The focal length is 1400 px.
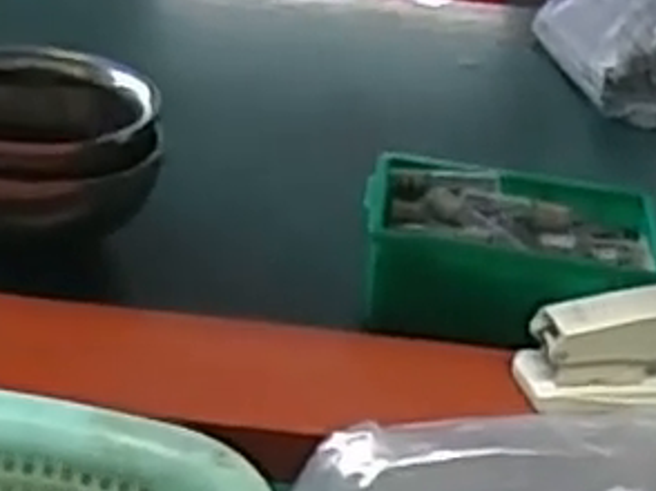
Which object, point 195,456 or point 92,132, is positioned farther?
point 92,132

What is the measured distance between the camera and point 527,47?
3.510 feet

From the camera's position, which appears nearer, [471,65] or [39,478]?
[39,478]

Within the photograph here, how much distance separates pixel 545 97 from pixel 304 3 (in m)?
0.207

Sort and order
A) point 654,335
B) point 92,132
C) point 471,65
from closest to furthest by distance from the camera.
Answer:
point 654,335, point 92,132, point 471,65

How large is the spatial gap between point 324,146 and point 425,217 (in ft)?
1.250

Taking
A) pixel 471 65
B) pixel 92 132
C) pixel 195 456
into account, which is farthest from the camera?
pixel 471 65

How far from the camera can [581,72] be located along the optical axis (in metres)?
0.999

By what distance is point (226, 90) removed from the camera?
108.1cm

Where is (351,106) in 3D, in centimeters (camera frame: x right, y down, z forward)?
(1.7, -10.4, 104.2)

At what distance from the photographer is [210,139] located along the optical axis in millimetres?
1103

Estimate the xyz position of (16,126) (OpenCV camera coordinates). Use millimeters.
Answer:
(-143, -55, 637)

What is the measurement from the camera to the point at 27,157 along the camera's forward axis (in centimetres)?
65.3

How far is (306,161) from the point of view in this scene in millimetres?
1072

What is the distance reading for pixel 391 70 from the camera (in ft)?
3.398

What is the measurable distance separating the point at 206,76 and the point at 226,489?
0.702 m

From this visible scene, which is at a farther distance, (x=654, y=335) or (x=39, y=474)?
(x=654, y=335)

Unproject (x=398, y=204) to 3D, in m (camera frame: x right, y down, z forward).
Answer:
(0.034, -0.021, 0.693)

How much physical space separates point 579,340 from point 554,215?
12.5 cm

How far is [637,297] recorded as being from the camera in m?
0.592

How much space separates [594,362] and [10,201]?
11.06 inches

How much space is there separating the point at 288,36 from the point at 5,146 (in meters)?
0.443

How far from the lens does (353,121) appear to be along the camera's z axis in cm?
104.6
